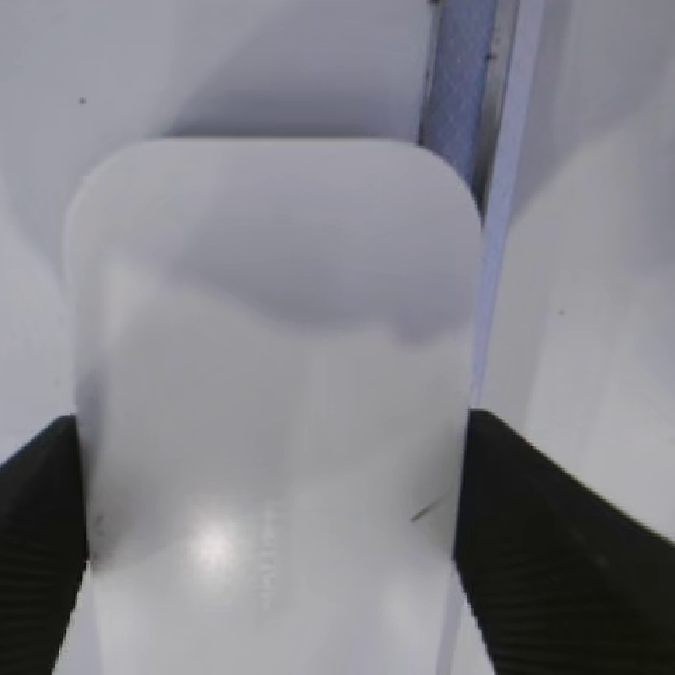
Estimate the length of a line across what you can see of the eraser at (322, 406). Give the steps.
Actual size: about 6.0 cm
Edge pixels: (76, 406), (467, 406)
Apparent size = 467 - 76 = 391 px
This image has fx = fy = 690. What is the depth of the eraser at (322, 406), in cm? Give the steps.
Distance from the camera = focal length * actual size / apparent size = 690 * 6.0 / 391 = 10.6 cm
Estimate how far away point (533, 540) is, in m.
0.09
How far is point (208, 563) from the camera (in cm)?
10.9
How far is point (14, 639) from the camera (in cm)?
8.7
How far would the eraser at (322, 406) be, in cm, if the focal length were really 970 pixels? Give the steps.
Distance from the camera = focal length * actual size / apparent size = 970 * 6.0 / 391 = 14.9 cm
